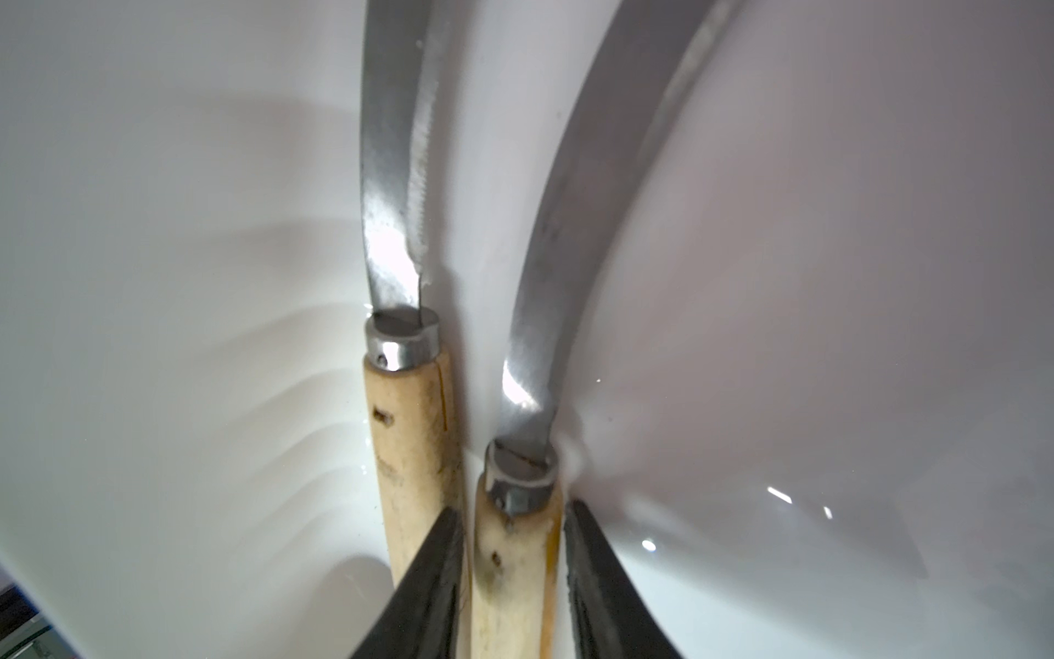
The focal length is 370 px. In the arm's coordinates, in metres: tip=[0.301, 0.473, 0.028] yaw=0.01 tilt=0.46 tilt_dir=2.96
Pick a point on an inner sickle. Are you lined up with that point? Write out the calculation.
Inner sickle: at (513, 570)
Where the gripper would land: (517, 529)
Error right in the image: about 0.004 m
Error up in the image: about 0.002 m
Image right, in the arm's axes = (cos(yaw), sin(yaw)) = (cos(0.01), sin(0.01)) = (1.000, 0.010)
Image up, in the arm's axes = (-sin(yaw), cos(yaw)) = (-0.010, 1.000)
Move = error right * image right + error up * image up = 0.004 * (1.000, 0.010) + 0.002 * (-0.010, 1.000) = (0.004, 0.002) m
Goal = tip + move = (0.301, 0.473) + (0.004, 0.002) = (0.305, 0.475) m
Distance to move = sqrt(0.004^2 + 0.002^2) = 0.004 m
Lined up (within 0.02 m)? 0.004 < 0.02, so yes
